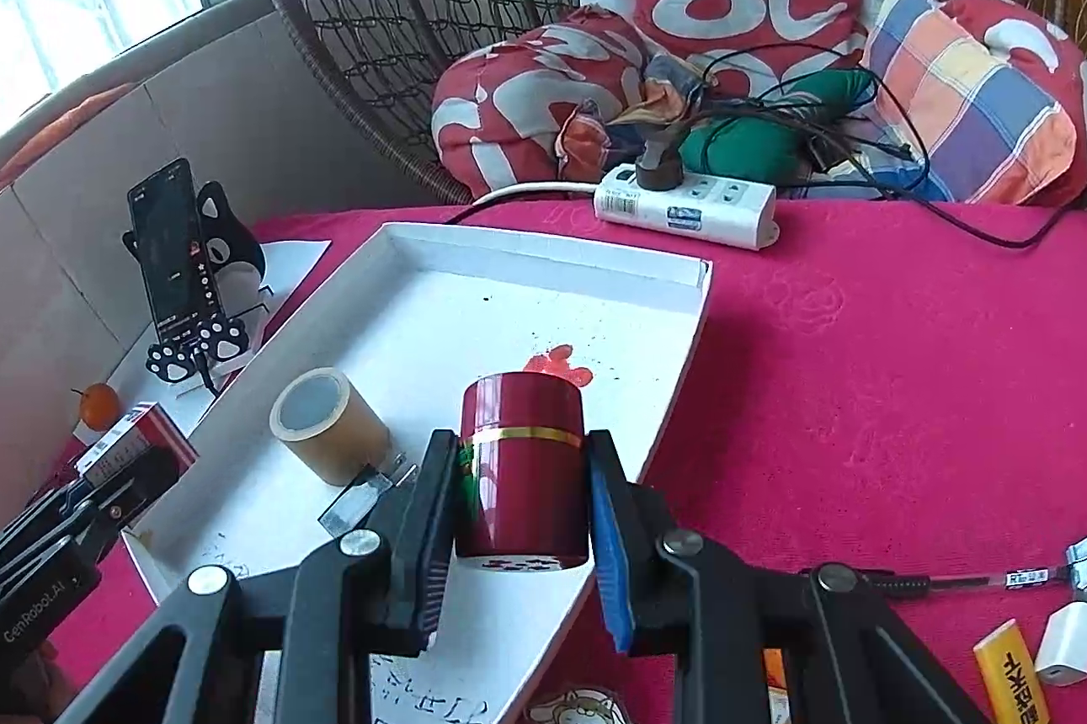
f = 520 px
1. Does the dark red tin at (520, 463) come in narrower than 0.5 inches? Format: JSON
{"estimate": false}
2. The dark red tin at (520, 463) stays put; to reach it, must the power strip move farther from the camera or closer to it? Format: JSON
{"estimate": "closer"}
3. The dark red tin at (520, 463) is where the power strip has to end up. Which way does it move, left or right? Format: JSON
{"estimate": "left"}
4. Looking through the camera, how would the tape roll at (327, 427) have to move, left/right, up/down and forward/back, to end up at the power strip at (684, 204)? In inches, please. Positive means left and down and forward. Format: JSON
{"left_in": -8.1, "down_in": -5.1, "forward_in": 3.5}
5. Which way does the power strip have to go in the picture to reach the dark red tin at (520, 463)? Up or down? Format: JSON
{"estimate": "down"}
